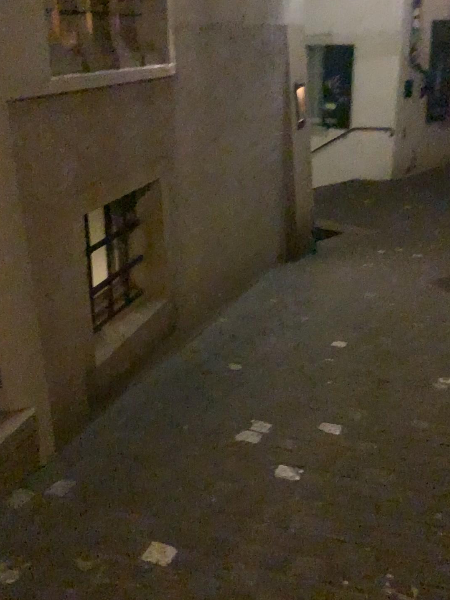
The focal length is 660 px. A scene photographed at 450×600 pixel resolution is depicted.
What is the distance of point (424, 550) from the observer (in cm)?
224

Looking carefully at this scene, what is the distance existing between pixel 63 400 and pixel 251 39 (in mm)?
3269

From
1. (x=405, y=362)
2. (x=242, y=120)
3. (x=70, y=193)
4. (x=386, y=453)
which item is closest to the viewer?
(x=70, y=193)

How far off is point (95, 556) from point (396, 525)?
40.8 inches

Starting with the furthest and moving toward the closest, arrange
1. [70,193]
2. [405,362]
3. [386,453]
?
1. [405,362]
2. [386,453]
3. [70,193]

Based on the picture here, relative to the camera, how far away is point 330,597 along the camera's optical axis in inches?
78.8

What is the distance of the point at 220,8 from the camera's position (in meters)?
4.22

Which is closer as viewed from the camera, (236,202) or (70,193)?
(70,193)

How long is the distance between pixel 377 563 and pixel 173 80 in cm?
262

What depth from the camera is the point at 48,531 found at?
7.32 feet

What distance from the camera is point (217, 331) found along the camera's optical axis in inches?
170

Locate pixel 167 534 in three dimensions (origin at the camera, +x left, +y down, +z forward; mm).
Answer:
(190, 776, 2243)

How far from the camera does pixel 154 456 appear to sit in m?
2.74

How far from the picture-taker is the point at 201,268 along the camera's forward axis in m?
4.42

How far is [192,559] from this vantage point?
6.98ft

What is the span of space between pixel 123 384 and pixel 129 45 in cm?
168

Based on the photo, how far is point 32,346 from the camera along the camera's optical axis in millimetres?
2477

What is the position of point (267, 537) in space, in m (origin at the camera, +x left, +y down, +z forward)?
(-0.14, 0.79, 2.26)

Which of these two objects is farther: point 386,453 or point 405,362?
point 405,362

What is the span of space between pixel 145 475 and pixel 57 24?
1.80m

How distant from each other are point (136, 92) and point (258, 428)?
1.70m

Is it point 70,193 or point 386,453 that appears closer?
point 70,193

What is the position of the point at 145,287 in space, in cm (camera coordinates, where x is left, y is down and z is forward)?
(45, -7, 374)
